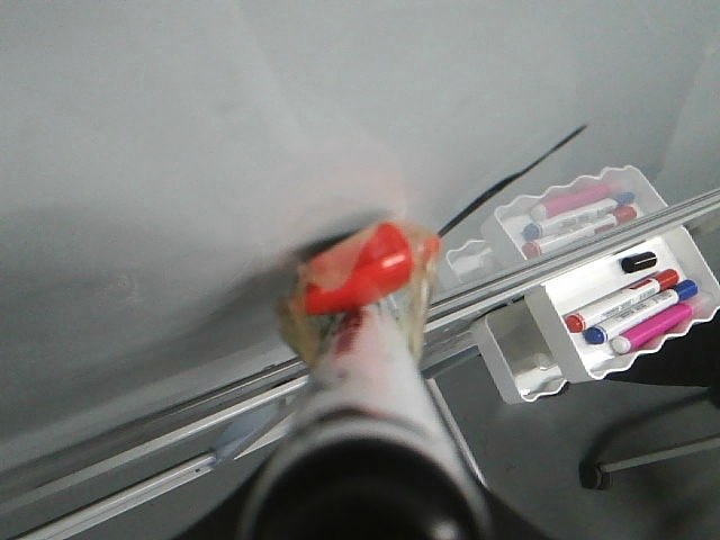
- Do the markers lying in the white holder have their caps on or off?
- The markers have their caps on.
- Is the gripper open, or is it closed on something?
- Closed on something
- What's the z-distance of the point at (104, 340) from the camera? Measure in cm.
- 10.7 centimeters
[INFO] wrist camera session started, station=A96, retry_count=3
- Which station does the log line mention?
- A96
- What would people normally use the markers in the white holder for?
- Writing on a whiteboard
